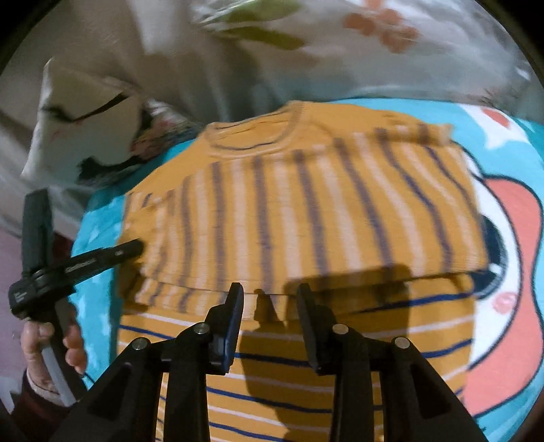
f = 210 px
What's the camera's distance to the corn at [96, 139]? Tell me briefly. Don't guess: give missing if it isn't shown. missing
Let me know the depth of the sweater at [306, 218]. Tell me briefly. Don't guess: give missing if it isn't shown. The camera sees the sweater at [306, 218] at a depth of 6.9 inches.
